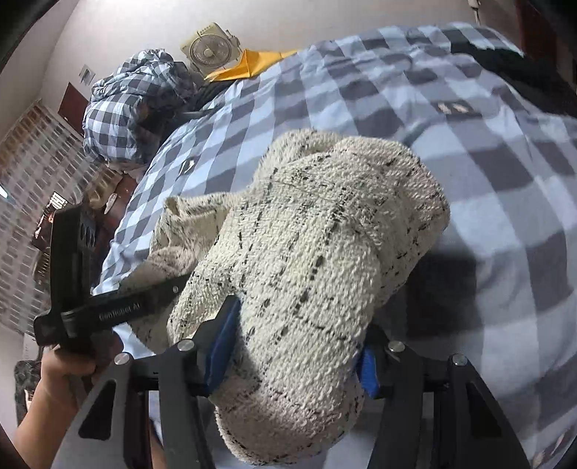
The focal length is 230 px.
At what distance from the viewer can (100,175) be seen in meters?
2.505

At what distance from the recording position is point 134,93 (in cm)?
102.2

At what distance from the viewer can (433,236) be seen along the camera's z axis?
12.3 cm

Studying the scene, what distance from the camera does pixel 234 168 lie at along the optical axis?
1.415 ft

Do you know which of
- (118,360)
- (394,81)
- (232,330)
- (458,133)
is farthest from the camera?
(394,81)

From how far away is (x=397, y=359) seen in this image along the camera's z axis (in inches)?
2.62

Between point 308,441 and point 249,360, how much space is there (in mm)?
47

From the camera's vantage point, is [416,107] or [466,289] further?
[416,107]

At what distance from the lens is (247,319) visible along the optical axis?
95mm

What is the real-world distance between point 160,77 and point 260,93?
3.557 ft

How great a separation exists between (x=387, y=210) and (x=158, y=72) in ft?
5.473

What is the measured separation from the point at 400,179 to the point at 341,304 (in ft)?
0.252

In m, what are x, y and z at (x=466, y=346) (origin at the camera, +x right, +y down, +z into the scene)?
(0.162, 0.099, 0.141)

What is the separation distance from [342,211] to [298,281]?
36 millimetres

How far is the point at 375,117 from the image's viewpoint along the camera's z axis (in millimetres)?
332

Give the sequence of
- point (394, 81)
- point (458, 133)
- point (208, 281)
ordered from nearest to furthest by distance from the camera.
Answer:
point (208, 281) < point (458, 133) < point (394, 81)

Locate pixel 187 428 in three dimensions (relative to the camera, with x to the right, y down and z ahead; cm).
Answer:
(-2.6, 4.8, 3.7)

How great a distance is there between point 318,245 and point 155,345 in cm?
16.4

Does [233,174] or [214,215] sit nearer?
[214,215]

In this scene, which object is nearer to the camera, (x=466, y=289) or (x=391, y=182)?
(x=391, y=182)

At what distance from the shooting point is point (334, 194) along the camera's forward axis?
0.101 meters

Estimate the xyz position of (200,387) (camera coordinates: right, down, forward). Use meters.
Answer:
(-0.030, 0.051, 0.060)

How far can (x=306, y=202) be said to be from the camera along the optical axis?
0.336 ft
